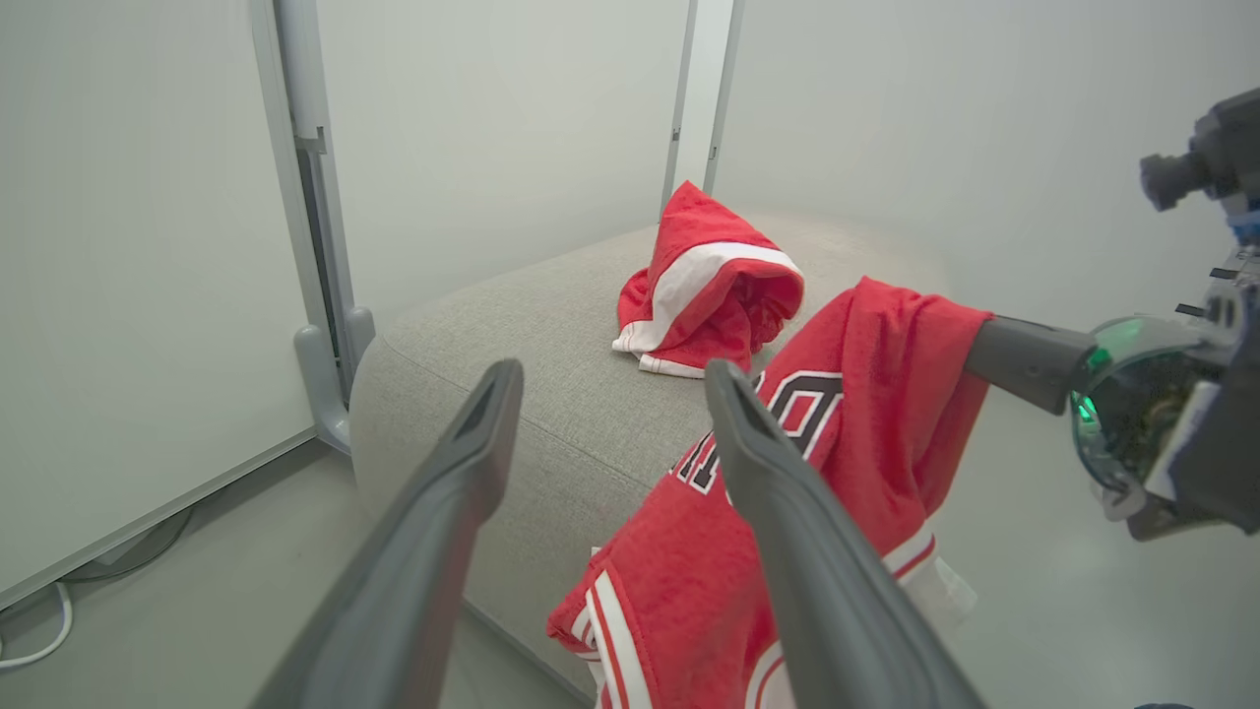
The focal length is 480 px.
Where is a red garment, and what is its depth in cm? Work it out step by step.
Pixel: (706, 303)
Edges: (652, 370), (752, 228)
Span in pixels = sqrt((752 - 652)^2 + (370 - 228)^2) = 174 px
Actual span ≈ 14.0 cm
Distance from the camera = focal length * actual span / span in pixels = 480 * 14.0 / 174 = 38.6 cm
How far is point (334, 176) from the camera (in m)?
0.629
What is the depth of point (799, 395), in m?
0.187
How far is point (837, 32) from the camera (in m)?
1.149
